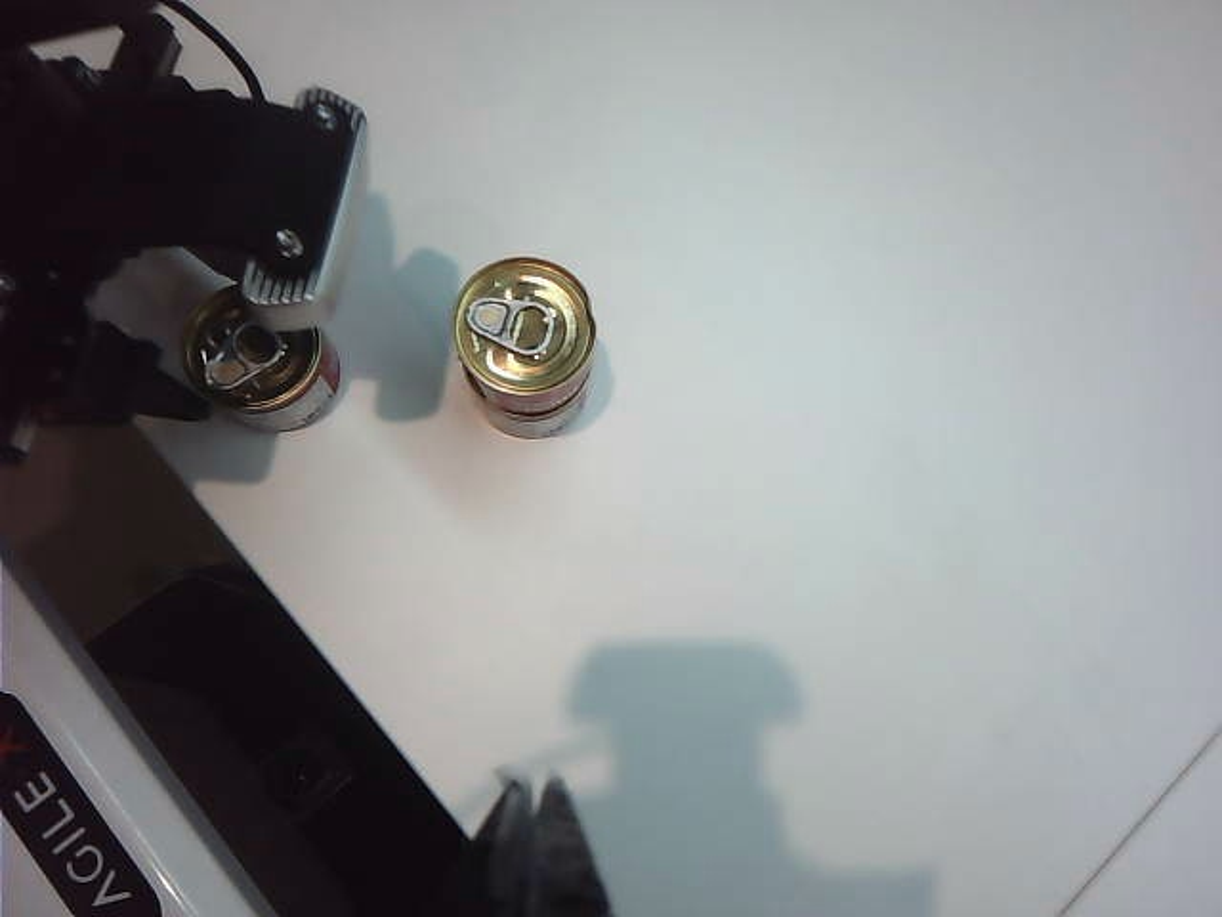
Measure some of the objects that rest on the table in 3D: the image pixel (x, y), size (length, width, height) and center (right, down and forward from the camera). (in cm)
small gold tin can: [524, 329], [4.6, 4.0, 10.8], [-3.3, -3.5, 34.0] cm

